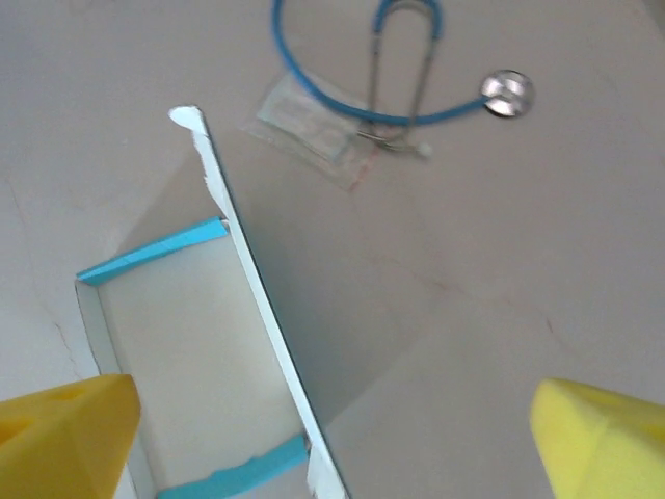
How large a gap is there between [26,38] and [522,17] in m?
0.51

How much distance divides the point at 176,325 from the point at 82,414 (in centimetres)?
29.5

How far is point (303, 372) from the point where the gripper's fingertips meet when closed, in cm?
26.3

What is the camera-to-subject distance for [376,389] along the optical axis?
1.128 ft

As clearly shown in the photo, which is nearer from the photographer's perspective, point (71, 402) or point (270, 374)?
point (71, 402)

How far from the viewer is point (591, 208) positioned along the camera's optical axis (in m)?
0.38

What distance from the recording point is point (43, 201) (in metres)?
0.38

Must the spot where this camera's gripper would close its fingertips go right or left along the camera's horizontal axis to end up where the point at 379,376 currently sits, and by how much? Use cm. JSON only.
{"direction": "right", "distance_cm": 4.0}

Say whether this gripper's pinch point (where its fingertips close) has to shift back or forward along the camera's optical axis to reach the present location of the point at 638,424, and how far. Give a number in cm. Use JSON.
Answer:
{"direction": "back", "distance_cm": 2.5}

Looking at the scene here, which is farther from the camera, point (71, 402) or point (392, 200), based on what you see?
point (392, 200)

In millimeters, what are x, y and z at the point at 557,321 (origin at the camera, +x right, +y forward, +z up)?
(198, 354, -63)

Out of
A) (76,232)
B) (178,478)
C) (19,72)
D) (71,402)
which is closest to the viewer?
(71,402)

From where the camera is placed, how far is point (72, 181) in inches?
14.99

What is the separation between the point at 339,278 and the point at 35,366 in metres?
0.27

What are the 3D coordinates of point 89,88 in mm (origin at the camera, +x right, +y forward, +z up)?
(-237, 399, 159)

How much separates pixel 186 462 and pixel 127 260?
175 millimetres

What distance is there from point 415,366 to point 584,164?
24.9 centimetres

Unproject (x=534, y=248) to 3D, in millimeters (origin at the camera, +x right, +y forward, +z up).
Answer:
(185, 367, 1)

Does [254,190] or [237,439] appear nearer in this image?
[237,439]

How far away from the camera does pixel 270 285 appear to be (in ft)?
1.18

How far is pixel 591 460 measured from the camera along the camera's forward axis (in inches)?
2.93

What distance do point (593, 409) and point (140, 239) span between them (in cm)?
37.0

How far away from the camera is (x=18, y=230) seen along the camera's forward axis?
0.37 meters

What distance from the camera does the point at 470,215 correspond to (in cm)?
37.3

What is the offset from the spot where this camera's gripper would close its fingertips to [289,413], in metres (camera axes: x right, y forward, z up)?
(-0.036, 0.246, -0.103)

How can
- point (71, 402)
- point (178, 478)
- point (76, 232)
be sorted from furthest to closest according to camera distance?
1. point (76, 232)
2. point (178, 478)
3. point (71, 402)

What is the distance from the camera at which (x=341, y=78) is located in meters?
0.40
